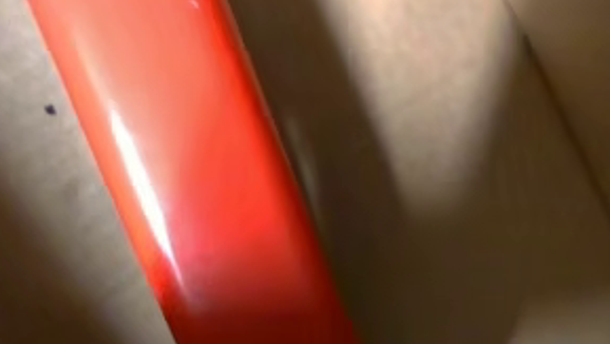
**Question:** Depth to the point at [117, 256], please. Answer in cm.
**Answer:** 12

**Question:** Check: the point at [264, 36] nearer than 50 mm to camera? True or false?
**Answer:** False

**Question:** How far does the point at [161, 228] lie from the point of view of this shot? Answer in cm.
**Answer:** 8

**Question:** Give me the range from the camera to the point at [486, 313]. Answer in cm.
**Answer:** 13

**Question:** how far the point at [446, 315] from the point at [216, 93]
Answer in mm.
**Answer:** 75

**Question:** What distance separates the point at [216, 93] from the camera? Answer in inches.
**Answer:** 3

